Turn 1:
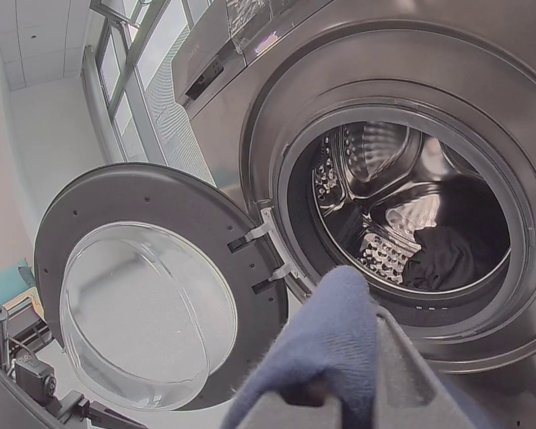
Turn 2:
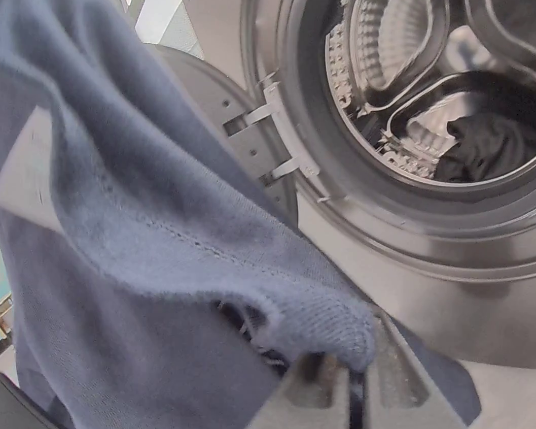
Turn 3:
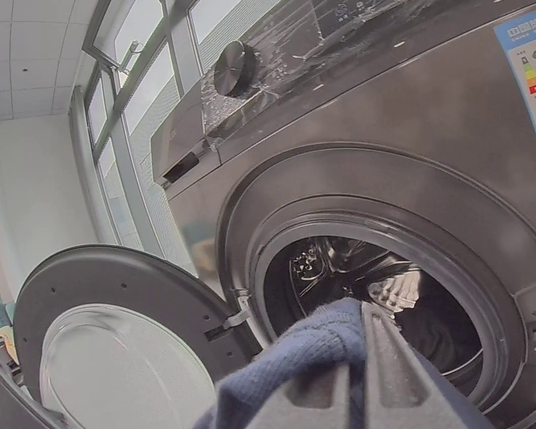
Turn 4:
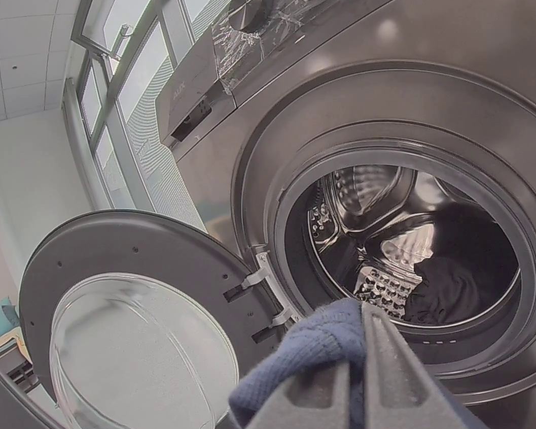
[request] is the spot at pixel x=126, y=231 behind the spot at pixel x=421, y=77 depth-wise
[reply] yes
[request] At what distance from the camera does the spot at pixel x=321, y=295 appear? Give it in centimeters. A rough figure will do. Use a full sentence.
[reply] The camera is separated from the spot at pixel x=321, y=295 by 40 centimetres.
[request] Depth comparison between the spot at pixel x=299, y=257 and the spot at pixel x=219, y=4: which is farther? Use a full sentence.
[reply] Ranking the spot at pixel x=299, y=257 and the spot at pixel x=219, y=4 by depth, the farther comes out as the spot at pixel x=219, y=4.
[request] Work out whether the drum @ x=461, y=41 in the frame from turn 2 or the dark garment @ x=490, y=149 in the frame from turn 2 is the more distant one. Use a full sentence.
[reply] Of the pair the drum @ x=461, y=41 in the frame from turn 2 and the dark garment @ x=490, y=149 in the frame from turn 2, the one farther out is the drum.
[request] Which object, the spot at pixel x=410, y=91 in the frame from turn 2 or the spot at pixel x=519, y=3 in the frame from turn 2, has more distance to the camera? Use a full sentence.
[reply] Between the spot at pixel x=410, y=91 in the frame from turn 2 and the spot at pixel x=519, y=3 in the frame from turn 2, the object deeper in the scene is the spot at pixel x=410, y=91 in the frame from turn 2.
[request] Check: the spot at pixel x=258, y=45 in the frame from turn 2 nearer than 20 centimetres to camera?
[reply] no
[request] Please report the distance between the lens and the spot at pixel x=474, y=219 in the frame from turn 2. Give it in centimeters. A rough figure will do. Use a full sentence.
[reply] From the lens, the spot at pixel x=474, y=219 in the frame from turn 2 is about 21 centimetres away.
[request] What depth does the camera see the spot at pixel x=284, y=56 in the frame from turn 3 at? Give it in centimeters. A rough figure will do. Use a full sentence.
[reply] Looking through the camera, the spot at pixel x=284, y=56 in the frame from turn 3 is about 21 centimetres away.
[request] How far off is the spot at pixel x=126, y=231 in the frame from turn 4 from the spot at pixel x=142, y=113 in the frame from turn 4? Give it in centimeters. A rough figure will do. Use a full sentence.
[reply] The distance separating the spot at pixel x=142, y=113 in the frame from turn 4 and the spot at pixel x=126, y=231 in the frame from turn 4 is roughly 218 centimetres.
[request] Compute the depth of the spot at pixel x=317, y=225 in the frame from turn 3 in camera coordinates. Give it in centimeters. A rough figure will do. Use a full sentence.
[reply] Relative to the camera, the spot at pixel x=317, y=225 in the frame from turn 3 sits at a depth of 26 centimetres.
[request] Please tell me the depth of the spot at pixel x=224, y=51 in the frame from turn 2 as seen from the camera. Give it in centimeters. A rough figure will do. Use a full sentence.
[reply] From where the picture was taken, the spot at pixel x=224, y=51 in the frame from turn 2 is about 33 centimetres away.
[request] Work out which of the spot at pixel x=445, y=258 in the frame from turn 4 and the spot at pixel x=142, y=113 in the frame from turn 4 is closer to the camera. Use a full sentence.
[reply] In the comparison between the spot at pixel x=445, y=258 in the frame from turn 4 and the spot at pixel x=142, y=113 in the frame from turn 4, the closer to the camera is the spot at pixel x=445, y=258 in the frame from turn 4.
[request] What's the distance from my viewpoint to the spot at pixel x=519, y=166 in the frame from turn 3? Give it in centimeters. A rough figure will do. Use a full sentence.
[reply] The spot at pixel x=519, y=166 in the frame from turn 3 appears at a camera distance of 12 centimetres.
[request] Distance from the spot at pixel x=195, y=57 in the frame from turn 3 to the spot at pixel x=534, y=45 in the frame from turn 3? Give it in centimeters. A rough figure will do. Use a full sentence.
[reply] The 3D distance between the spot at pixel x=534, y=45 in the frame from turn 3 and the spot at pixel x=195, y=57 in the frame from turn 3 comes to 177 centimetres.
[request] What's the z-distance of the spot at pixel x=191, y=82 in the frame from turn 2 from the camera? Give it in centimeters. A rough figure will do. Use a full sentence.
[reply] The spot at pixel x=191, y=82 in the frame from turn 2 is at a depth of 29 centimetres.
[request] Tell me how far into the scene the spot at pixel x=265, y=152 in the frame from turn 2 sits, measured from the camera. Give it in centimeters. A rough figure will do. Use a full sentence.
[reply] The depth at the spot at pixel x=265, y=152 in the frame from turn 2 is 32 centimetres.
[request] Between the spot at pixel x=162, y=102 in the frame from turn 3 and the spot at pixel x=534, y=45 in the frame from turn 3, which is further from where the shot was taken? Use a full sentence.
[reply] In terms of distance to the camera, between the spot at pixel x=534, y=45 in the frame from turn 3 and the spot at pixel x=162, y=102 in the frame from turn 3 the larger belongs to the spot at pixel x=162, y=102 in the frame from turn 3.
